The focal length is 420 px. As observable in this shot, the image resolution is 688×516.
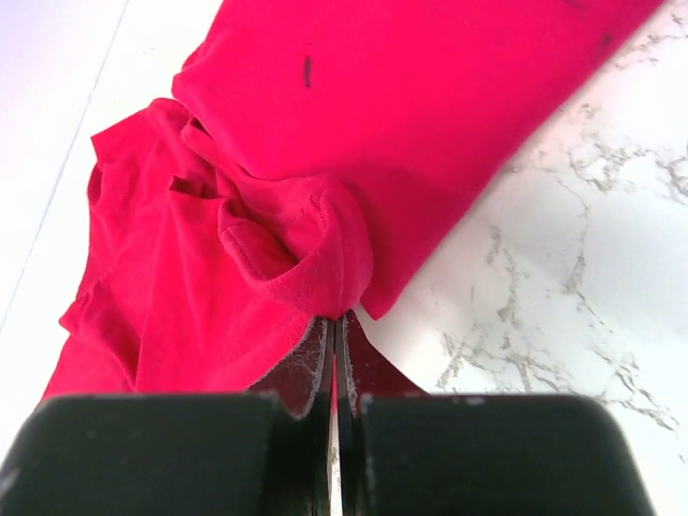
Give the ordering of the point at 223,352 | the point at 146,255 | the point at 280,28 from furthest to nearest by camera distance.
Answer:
the point at 146,255 → the point at 223,352 → the point at 280,28

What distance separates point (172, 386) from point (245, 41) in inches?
9.07

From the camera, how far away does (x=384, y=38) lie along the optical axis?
19.0 centimetres

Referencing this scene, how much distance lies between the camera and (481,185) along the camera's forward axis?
6.80 inches

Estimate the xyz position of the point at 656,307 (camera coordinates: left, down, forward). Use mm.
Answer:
(-109, 17, 145)

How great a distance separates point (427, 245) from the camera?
0.608ft

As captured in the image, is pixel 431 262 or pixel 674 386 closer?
pixel 674 386

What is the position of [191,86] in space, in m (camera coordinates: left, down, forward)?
(0.092, -0.106, 0.256)

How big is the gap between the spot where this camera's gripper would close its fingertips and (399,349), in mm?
67

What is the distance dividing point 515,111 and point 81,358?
1.422 ft

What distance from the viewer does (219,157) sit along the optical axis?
0.255 metres

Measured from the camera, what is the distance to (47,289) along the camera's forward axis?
0.502m

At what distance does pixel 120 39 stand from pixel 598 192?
19.10 inches

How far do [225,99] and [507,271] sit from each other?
0.596 ft

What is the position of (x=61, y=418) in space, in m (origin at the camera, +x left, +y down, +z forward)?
(0.022, 0.013, 0.033)

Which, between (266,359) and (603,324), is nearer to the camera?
(603,324)

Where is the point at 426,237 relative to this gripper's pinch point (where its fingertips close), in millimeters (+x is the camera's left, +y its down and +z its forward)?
(-39, -30, 36)

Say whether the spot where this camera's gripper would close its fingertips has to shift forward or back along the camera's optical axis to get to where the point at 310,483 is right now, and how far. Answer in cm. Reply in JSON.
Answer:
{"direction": "back", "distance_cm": 9.0}

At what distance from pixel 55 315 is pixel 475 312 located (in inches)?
19.31

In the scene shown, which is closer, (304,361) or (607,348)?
(304,361)

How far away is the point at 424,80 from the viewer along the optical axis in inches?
7.03

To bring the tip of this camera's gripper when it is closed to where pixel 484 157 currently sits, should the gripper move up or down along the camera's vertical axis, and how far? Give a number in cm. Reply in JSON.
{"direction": "up", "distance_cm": 6.2}

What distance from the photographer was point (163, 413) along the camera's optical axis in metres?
0.033

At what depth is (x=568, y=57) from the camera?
151 millimetres

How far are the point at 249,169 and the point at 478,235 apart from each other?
0.407ft

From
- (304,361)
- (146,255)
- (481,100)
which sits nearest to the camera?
(304,361)

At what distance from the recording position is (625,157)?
0.154 metres
